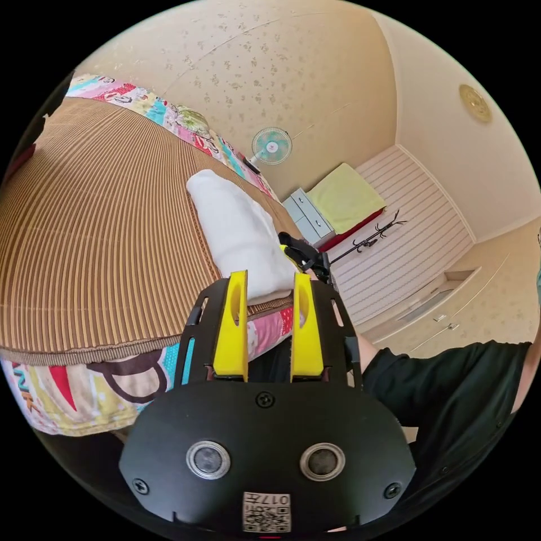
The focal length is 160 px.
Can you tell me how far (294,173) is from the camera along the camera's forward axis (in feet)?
6.879

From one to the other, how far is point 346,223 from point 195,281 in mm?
2513

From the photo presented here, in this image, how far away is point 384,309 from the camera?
89.38 inches

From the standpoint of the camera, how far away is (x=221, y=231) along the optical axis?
1.026 ft

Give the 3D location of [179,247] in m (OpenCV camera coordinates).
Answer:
(-0.171, -0.053, 0.262)

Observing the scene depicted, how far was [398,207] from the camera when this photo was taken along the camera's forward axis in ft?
6.870

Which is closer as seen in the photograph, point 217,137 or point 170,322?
point 170,322

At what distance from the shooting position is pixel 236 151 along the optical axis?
1.374 m

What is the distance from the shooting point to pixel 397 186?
6.758ft

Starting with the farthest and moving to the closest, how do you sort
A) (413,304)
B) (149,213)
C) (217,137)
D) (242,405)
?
(413,304)
(217,137)
(149,213)
(242,405)

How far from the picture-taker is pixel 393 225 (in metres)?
2.150

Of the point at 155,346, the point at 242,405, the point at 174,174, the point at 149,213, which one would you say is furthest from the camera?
the point at 174,174

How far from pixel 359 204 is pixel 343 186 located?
1.357 feet

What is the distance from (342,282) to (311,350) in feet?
9.200

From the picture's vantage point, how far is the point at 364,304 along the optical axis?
243.0 centimetres

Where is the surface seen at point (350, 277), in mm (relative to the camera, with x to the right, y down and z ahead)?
(1347, 20, 2537)

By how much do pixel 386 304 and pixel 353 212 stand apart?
1.622m

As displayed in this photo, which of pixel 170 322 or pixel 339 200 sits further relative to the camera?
pixel 339 200

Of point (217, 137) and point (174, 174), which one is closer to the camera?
point (174, 174)

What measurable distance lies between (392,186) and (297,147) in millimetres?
1894

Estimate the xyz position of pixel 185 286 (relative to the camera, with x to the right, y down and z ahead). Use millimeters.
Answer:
(-138, 16, 233)

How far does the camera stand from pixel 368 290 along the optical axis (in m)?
2.401

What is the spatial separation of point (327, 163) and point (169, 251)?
2.816 m
